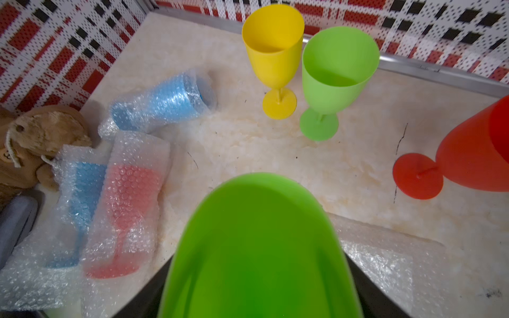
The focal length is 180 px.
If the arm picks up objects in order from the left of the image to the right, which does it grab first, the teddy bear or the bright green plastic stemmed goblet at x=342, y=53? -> the teddy bear
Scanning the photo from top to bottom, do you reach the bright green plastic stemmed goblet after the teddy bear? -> no
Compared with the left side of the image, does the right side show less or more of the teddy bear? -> less
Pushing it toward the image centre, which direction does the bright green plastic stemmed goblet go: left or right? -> left
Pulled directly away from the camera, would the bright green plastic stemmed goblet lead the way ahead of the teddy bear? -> no
